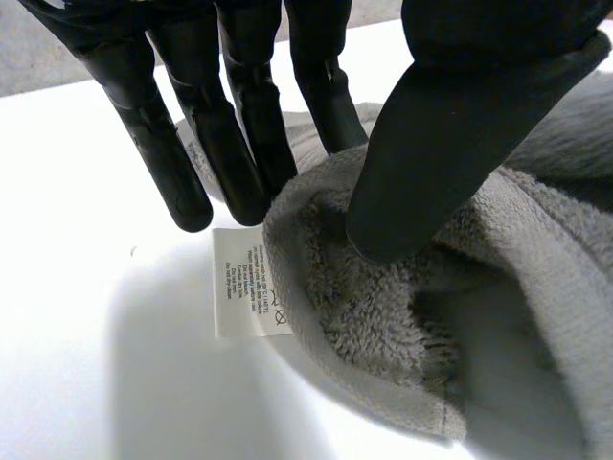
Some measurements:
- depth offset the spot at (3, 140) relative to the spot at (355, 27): -31.9 cm
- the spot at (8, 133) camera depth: 46.0 cm
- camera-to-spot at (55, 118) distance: 49.0 cm
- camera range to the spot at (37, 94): 54.6 cm
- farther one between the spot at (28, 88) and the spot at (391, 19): The spot at (391, 19)
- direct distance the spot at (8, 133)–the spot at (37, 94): 12.1 cm
